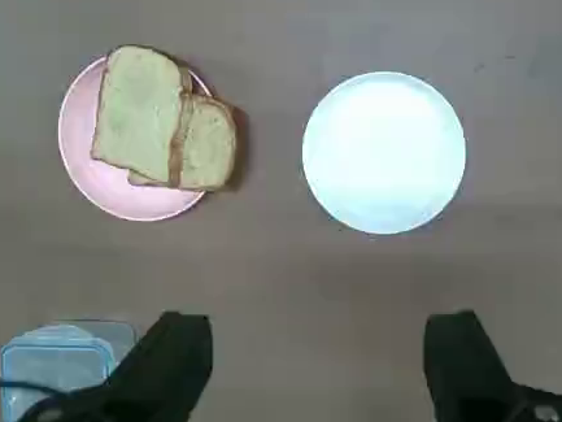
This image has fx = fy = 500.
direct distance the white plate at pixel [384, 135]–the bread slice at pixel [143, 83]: 27.6 centimeters
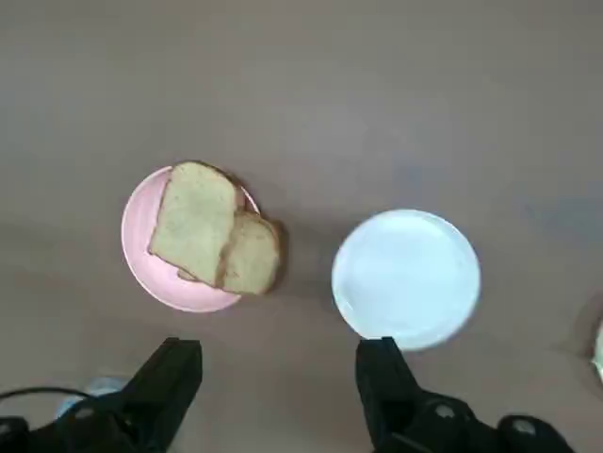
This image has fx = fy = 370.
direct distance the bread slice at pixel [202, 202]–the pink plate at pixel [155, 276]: 13.3 centimeters
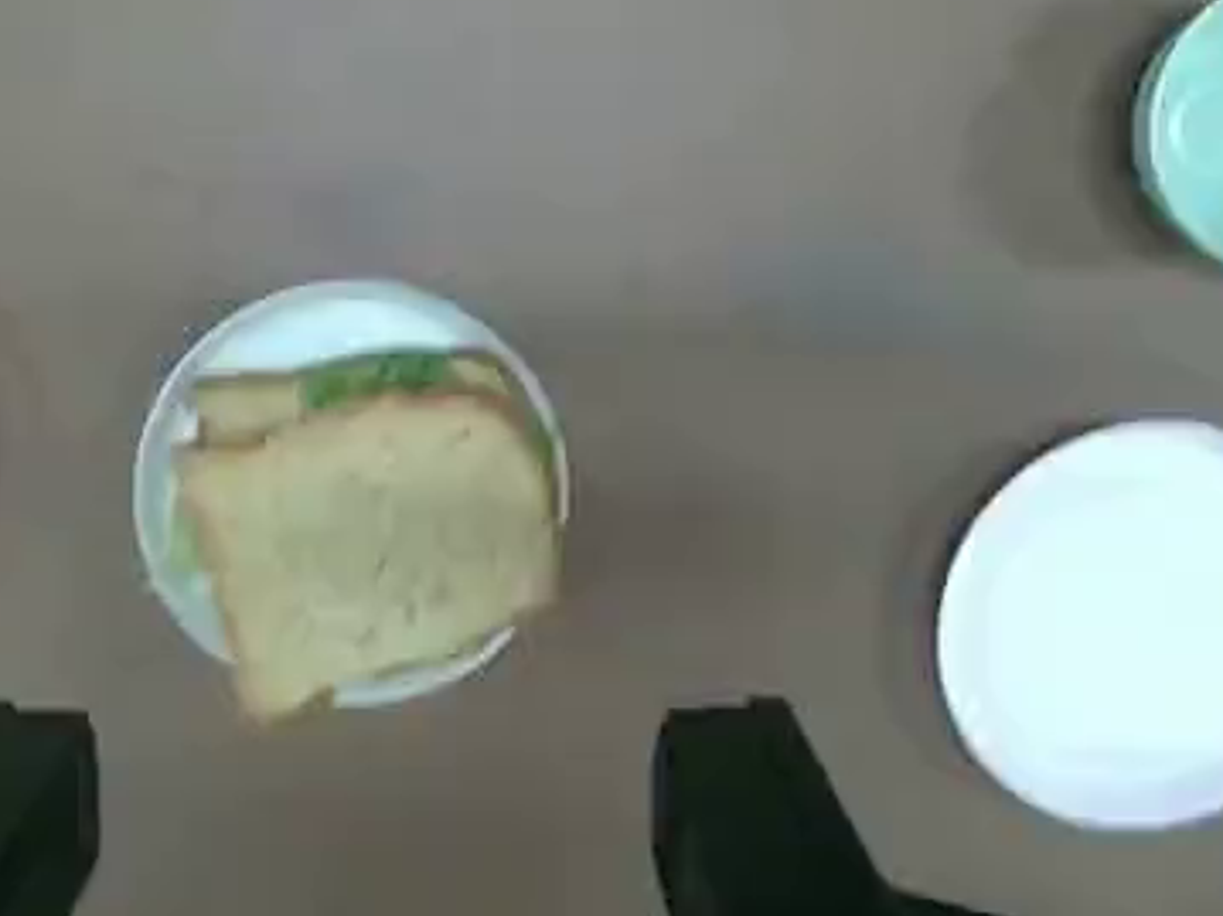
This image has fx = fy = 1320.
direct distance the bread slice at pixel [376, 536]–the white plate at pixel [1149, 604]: 34.8 centimeters
